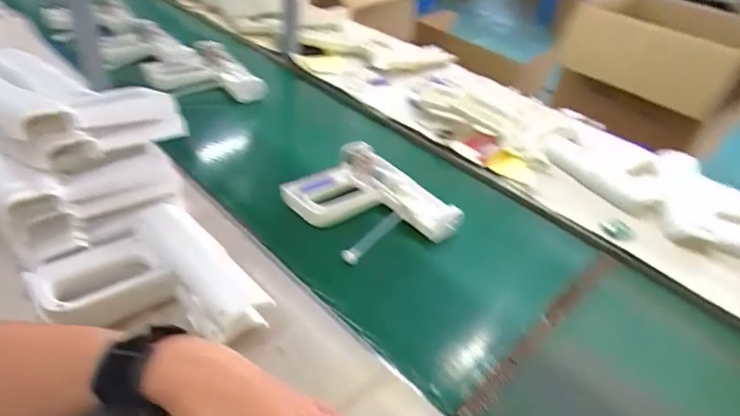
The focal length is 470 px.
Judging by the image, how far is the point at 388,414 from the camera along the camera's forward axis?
1.530ft

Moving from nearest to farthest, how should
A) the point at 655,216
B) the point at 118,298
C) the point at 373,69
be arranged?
the point at 118,298, the point at 655,216, the point at 373,69

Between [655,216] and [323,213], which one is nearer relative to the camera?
[323,213]

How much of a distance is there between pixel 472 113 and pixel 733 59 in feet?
2.56

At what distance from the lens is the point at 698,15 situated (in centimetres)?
141.1

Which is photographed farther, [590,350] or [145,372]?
[590,350]

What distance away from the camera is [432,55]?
118.6 centimetres

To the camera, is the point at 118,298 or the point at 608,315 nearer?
the point at 118,298

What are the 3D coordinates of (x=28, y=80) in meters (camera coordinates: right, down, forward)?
(-0.455, -0.171, 0.633)

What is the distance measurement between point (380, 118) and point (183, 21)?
0.80m

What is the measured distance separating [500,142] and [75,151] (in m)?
0.70

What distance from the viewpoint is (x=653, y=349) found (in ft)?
1.95

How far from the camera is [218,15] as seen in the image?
4.637ft

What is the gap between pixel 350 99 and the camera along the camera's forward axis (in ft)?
3.34

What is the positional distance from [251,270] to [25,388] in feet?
0.87

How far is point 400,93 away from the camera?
1.06 m

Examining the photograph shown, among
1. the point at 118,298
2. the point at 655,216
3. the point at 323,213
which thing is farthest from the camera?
the point at 655,216

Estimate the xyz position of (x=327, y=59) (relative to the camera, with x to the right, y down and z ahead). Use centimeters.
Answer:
(-10.6, -36.8, 117.2)

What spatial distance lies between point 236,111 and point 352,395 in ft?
2.29

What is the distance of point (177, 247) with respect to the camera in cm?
56.2

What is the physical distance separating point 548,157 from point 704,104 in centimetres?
73.9

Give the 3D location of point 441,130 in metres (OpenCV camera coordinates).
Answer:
(0.143, -0.155, 0.948)

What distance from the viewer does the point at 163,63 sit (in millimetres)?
1042
